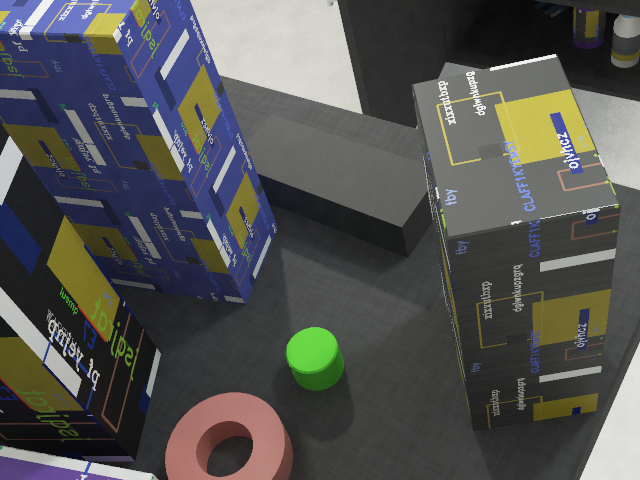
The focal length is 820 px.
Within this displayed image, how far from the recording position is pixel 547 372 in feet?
1.30

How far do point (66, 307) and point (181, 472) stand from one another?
0.11 metres

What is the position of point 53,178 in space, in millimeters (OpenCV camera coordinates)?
(-152, -35, 467)

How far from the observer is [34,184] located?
1.252 ft

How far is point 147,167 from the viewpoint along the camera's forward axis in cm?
43.0

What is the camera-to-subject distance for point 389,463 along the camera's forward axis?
0.44m

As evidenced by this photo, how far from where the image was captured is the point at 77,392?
0.41 m

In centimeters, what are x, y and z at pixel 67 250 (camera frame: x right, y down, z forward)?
(-12.5, 0.5, 40.8)

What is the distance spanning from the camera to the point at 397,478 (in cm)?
43.1

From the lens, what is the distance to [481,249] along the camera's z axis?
1.039 ft

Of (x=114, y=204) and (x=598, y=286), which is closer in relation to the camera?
(x=598, y=286)

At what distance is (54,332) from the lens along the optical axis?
392 mm

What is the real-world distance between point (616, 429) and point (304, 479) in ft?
2.58

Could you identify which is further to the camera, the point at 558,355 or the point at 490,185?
the point at 558,355

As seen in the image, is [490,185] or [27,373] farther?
[27,373]

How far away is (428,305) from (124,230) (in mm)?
188

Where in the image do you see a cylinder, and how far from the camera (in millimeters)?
[315,358], 461 millimeters

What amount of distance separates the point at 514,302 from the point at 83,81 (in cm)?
22.3
